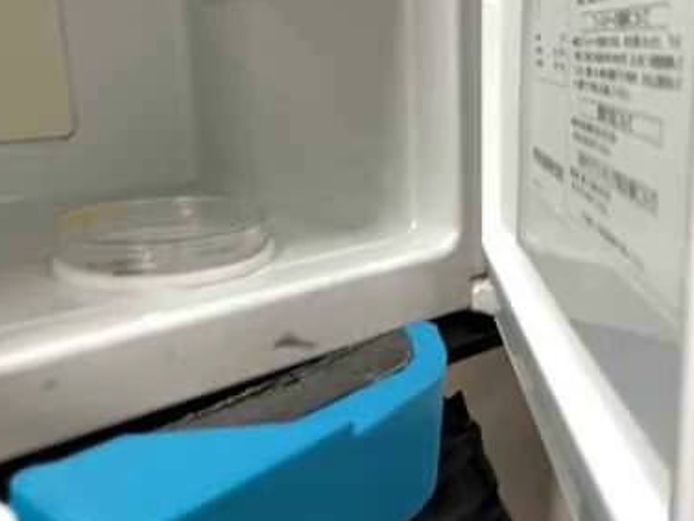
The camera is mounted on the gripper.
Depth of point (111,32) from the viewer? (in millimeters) 490 mm
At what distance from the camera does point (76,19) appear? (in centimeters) 47.8 cm
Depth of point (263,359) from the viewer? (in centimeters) 31.9 cm
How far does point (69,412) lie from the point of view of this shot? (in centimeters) 28.1 cm
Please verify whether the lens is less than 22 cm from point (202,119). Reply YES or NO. NO
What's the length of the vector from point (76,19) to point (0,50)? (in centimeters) 4.4 cm
